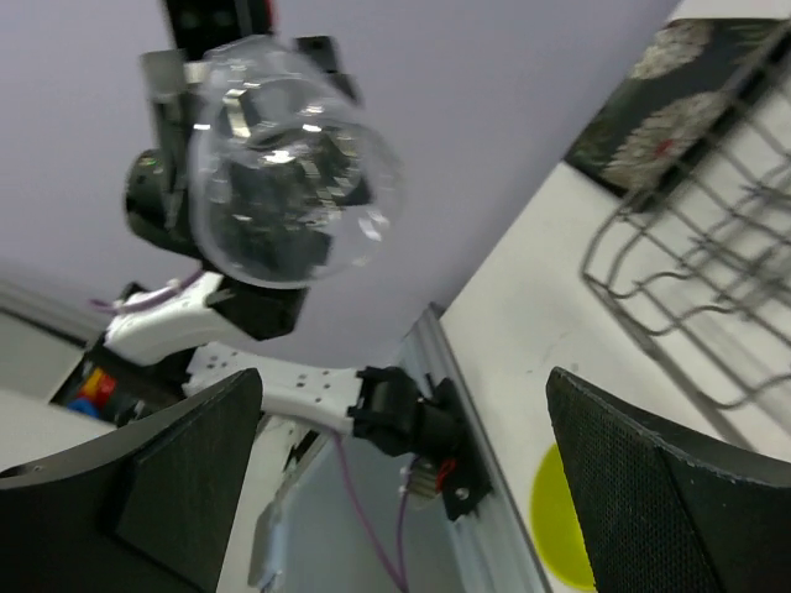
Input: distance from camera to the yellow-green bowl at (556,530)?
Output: Along the camera's viewing axis, the yellow-green bowl is 15.3 inches out.
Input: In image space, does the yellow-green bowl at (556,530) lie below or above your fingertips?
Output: The yellow-green bowl at (556,530) appears below the fingertips in the shot.
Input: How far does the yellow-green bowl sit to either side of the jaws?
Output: The off-center distance of the yellow-green bowl from the gripper centerline is 4.9 inches to the right.
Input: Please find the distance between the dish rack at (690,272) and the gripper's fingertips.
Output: The separation between the fingertips and the dish rack measures 15.3 inches.
